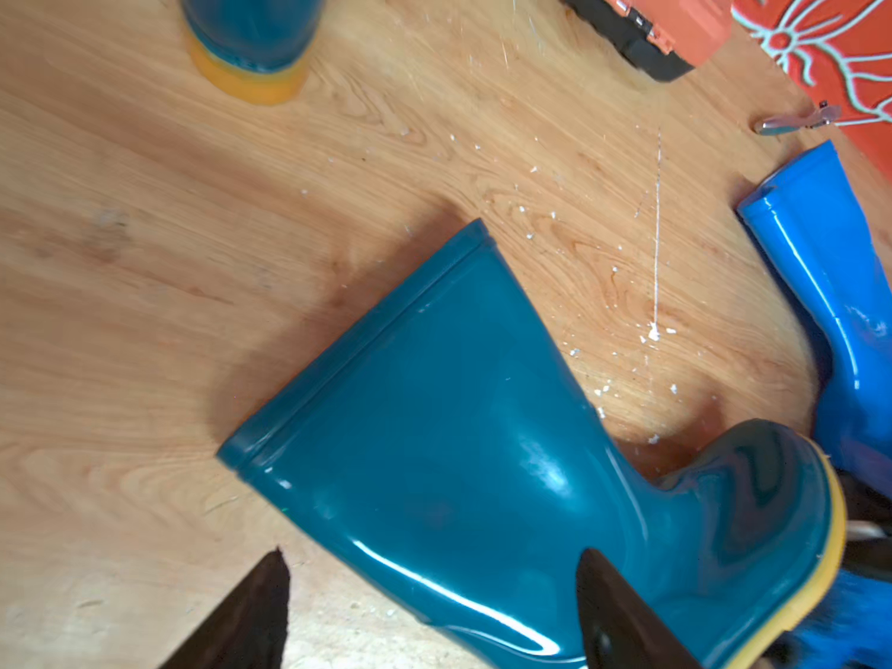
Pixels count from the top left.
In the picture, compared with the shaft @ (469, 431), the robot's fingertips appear lower.
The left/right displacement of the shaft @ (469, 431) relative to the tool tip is 0.02 metres to the right.
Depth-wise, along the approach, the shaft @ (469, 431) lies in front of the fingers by 0.09 metres.
